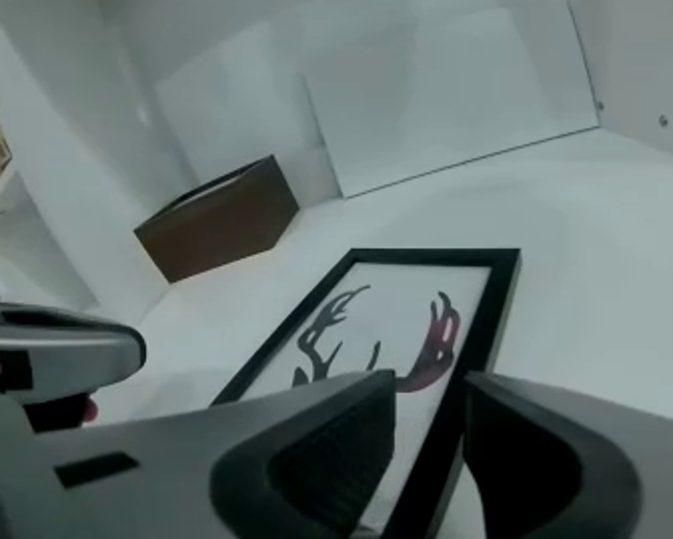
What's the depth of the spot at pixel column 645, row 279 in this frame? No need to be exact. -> ~120 mm
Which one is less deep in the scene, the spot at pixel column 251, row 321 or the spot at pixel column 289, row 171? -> the spot at pixel column 251, row 321
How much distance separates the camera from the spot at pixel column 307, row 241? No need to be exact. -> ~379 mm
